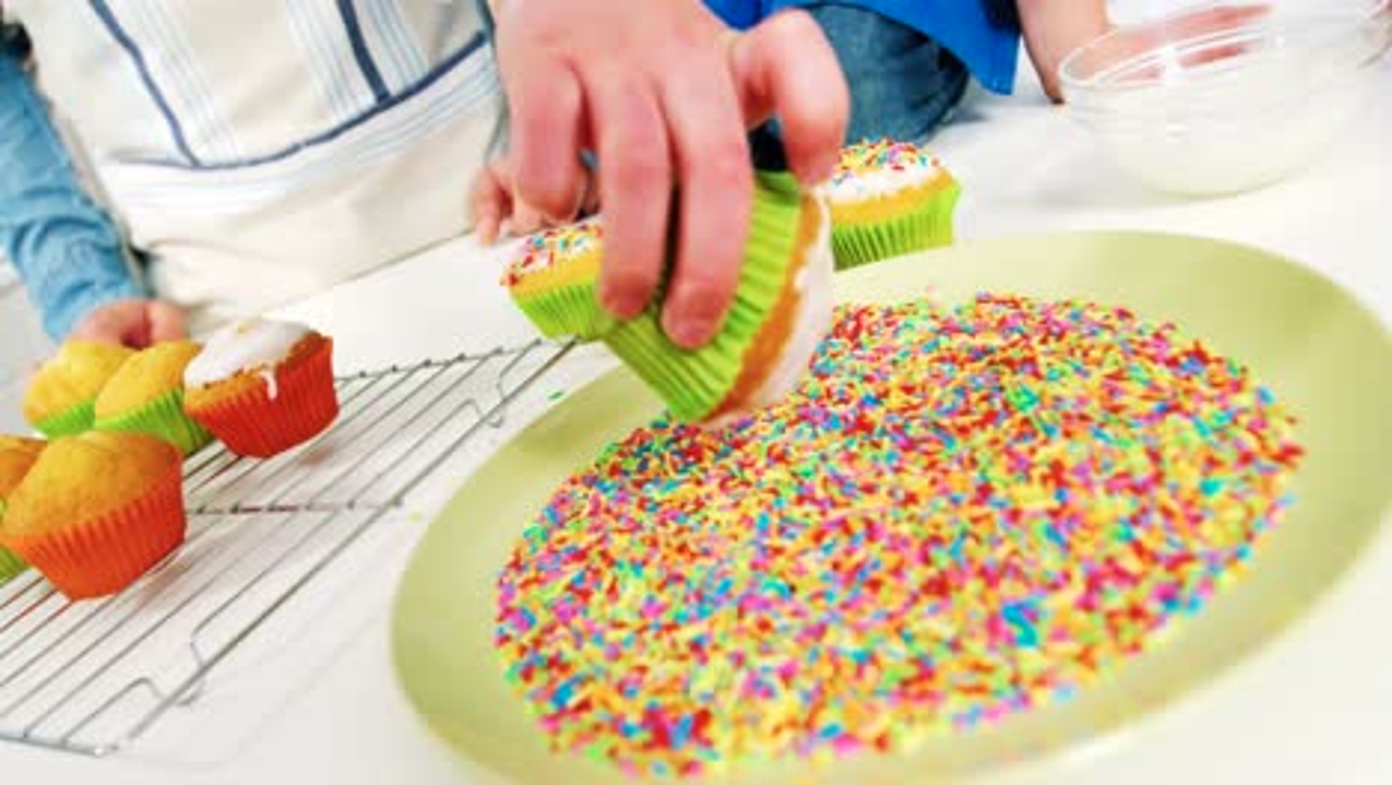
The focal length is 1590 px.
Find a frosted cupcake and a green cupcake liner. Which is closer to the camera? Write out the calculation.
Frosted cupcake: pixel (263, 388), depth ≈ 64.8 cm
Green cupcake liner: pixel (742, 319), depth ≈ 46.4 cm
Depths: 46.4 < 64.8
Answer: green cupcake liner
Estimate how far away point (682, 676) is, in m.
0.443
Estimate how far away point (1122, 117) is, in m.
0.622
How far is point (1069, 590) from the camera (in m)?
0.428
